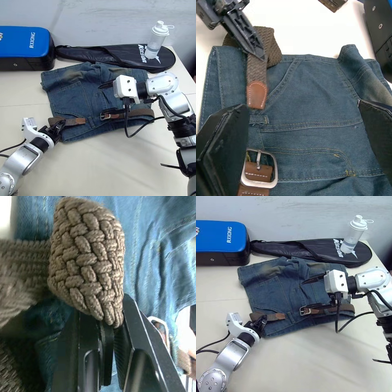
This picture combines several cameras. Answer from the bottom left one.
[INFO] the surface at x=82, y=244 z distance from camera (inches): 2.4
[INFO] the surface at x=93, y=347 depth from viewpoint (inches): 2.3
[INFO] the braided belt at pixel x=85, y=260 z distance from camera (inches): 2.4
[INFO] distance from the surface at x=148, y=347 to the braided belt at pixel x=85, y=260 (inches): 1.4
